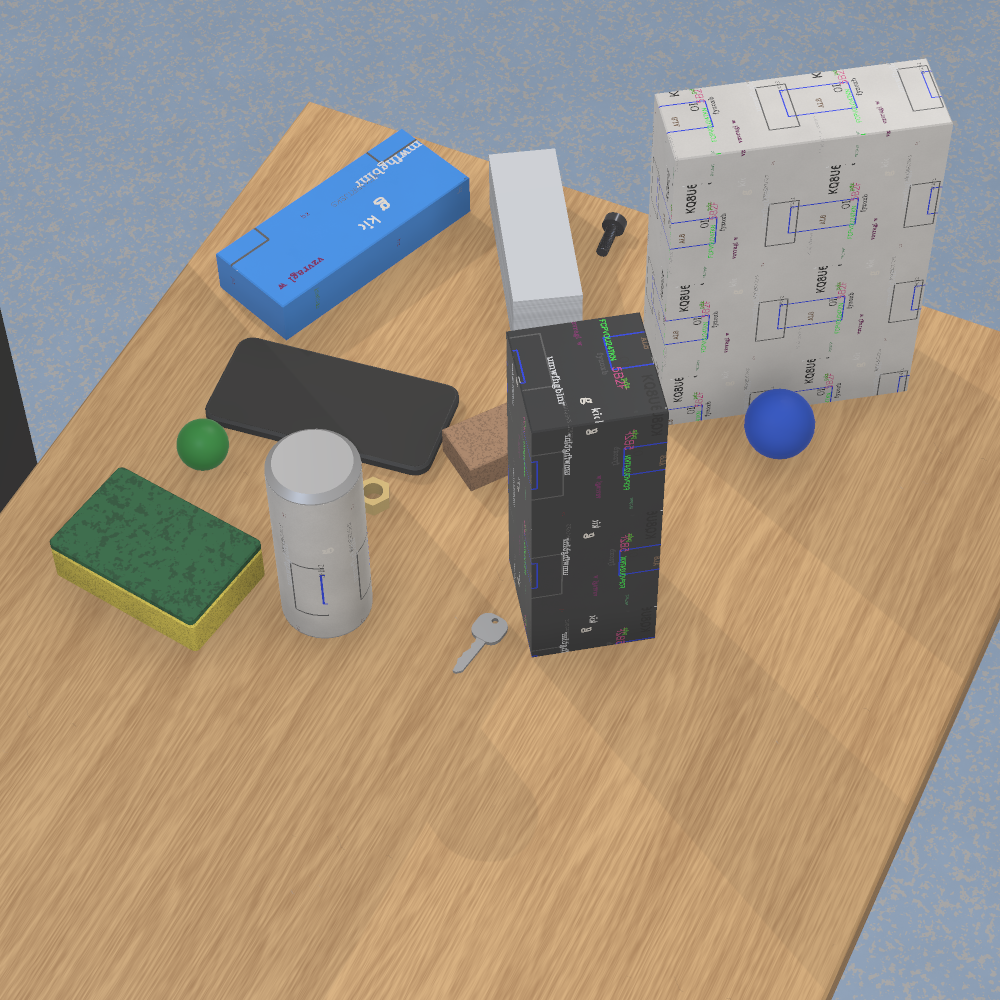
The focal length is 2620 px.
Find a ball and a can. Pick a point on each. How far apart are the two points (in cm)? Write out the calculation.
Ball: at (202, 444), depth ≈ 156.9 cm
Can: at (319, 532), depth ≈ 143.1 cm
Offset in the image plane ≈ 9.5 cm
Depth offset = 156.9 − 143.1 = 13.8 cm
Distance = √(offset in the image plane² + depth offset²) = √(9.5² + 13.8²) = 16.8 cm
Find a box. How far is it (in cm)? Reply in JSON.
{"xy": [585, 482], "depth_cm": 138.5}
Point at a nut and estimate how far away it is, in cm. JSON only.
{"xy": [379, 489], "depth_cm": 157.6}
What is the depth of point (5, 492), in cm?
230.8
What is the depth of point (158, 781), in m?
1.457
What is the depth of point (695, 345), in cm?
155.5
